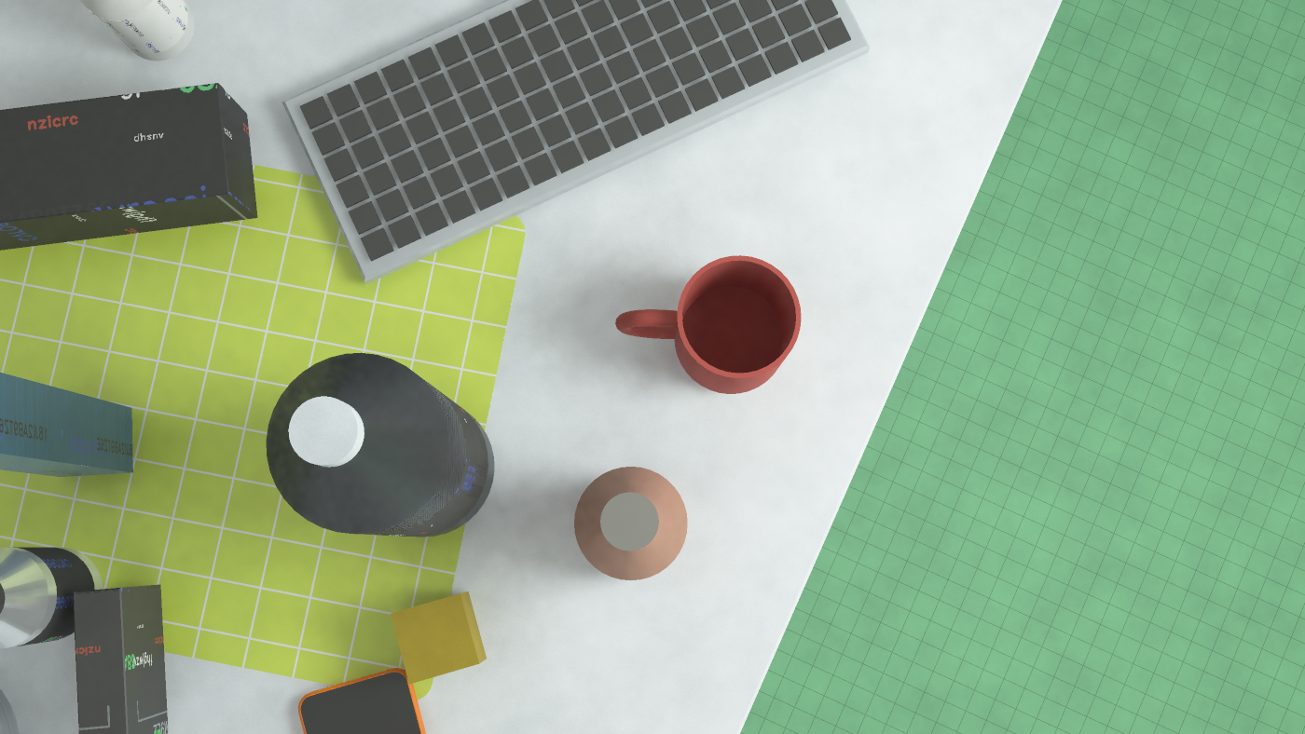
distance from camera to the mug at x=727, y=323?

99.1 centimetres

Report the depth value at the bottle at x=377, y=450.

70.5 centimetres

Compute the depth of point x=391, y=311 in camera coordinates.

99.5 centimetres

Depth of the keyboard at x=542, y=107 from the viewer?

99.3 centimetres

Estimate the distance that separates the keyboard at x=542, y=107 and the mug at x=727, y=323.

18.2 centimetres

Which object has the greater depth, point x=783, y=480 or point x=1032, y=361?

point x=1032, y=361

